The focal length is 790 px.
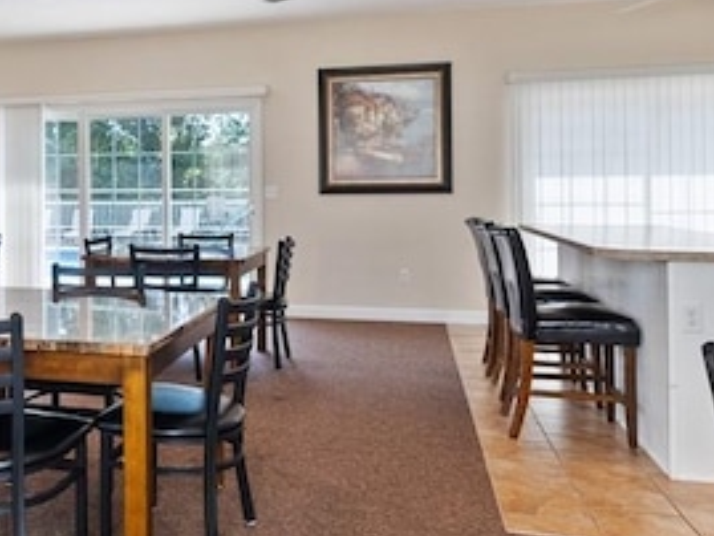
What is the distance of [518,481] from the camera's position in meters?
3.56

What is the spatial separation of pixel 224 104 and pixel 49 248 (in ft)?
7.62

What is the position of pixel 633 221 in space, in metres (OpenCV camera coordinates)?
(2.14, -0.42, 7.16)

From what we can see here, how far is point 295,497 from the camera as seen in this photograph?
3183 mm

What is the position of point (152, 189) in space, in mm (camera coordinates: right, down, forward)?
(-1976, -749, 7437)

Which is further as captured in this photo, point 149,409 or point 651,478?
point 651,478

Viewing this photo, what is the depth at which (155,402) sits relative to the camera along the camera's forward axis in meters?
2.64

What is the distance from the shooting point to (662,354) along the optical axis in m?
3.80

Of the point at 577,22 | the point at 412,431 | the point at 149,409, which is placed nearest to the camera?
the point at 149,409

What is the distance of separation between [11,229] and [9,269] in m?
0.41

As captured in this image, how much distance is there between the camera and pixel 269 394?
185 inches

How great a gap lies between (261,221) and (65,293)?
13.8ft

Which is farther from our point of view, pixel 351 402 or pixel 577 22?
pixel 577 22

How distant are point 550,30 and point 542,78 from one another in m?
0.42

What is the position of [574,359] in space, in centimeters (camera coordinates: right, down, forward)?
(114, 48, 490)

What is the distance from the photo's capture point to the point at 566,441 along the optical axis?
4129mm

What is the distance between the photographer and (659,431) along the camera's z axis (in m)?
3.85

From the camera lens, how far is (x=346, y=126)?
7248 millimetres

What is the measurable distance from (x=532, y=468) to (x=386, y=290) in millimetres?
3737

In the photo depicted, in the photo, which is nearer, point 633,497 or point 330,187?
point 633,497

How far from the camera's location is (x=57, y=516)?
2.81 meters

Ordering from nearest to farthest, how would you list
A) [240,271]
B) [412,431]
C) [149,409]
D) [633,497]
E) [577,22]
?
[149,409] < [633,497] < [412,431] < [240,271] < [577,22]

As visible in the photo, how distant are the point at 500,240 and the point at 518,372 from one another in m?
0.70
